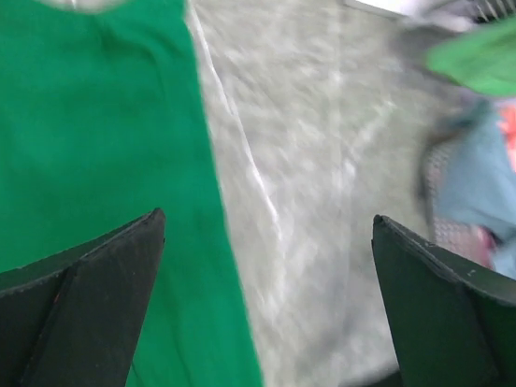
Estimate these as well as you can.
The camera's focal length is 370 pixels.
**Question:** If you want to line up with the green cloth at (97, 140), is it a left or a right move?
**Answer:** To reach the green cloth at (97, 140), the hand has to go left.

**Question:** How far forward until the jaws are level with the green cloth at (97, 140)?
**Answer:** The axial distance from the jaws to the green cloth at (97, 140) is 0.112 metres.

